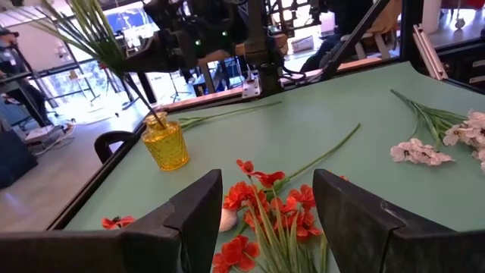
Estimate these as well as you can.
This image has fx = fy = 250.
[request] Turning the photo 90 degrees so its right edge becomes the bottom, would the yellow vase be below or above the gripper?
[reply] above
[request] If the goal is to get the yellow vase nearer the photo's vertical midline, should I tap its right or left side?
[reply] left
